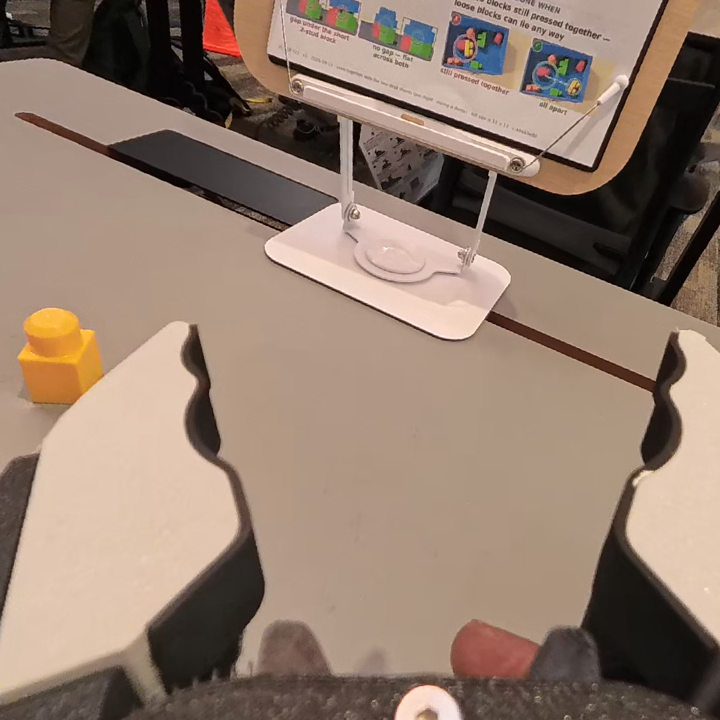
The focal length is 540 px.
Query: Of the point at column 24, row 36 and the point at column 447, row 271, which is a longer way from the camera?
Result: the point at column 24, row 36
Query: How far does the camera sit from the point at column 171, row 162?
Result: 65.7 centimeters
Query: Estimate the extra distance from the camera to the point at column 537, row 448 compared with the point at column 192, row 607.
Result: 32.4 centimeters
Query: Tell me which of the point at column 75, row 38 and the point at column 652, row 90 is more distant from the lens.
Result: the point at column 75, row 38
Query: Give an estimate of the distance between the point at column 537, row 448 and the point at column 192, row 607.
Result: 36.2 centimeters
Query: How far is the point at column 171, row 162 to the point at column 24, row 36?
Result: 324.8 centimeters
